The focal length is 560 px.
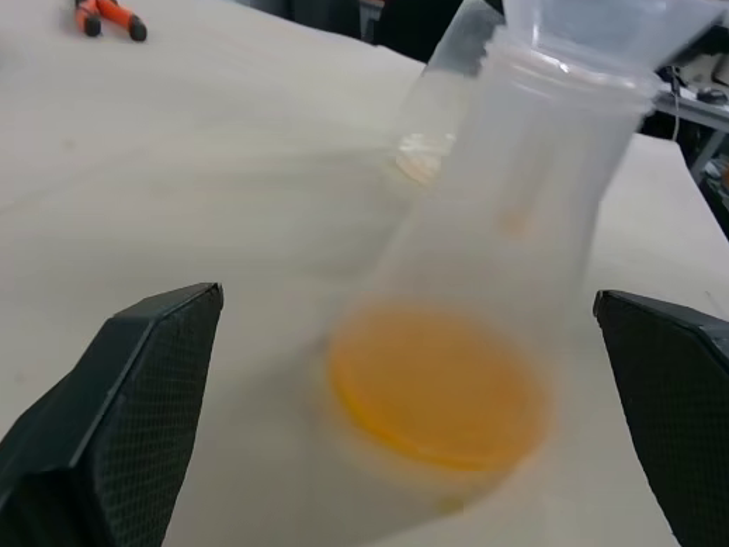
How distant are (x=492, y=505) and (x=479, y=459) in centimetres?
1.7

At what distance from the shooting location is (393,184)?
39.5cm

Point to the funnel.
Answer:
[599,0]

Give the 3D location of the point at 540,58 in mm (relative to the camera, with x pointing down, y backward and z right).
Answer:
(-50, -127, 41)

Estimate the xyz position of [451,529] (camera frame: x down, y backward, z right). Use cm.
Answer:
(8.1, -17.5, 2.8)

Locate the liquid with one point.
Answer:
(437, 387)

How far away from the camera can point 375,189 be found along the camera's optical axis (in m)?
0.38

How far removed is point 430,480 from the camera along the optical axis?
0.19 m

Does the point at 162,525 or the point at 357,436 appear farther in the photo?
the point at 357,436

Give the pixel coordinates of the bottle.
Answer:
(516,213)

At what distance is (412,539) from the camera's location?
16.9 centimetres

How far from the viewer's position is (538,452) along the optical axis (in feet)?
0.68

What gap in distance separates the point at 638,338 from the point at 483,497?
11.9cm

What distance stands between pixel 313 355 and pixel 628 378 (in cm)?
14.8

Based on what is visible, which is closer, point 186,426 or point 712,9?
point 186,426

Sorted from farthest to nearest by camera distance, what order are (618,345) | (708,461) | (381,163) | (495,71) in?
(381,163) > (495,71) > (618,345) > (708,461)

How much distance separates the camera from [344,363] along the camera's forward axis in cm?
21.9

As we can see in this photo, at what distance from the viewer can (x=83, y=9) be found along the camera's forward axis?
524 millimetres

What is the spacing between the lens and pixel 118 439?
0.06 meters

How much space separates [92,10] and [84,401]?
0.59m
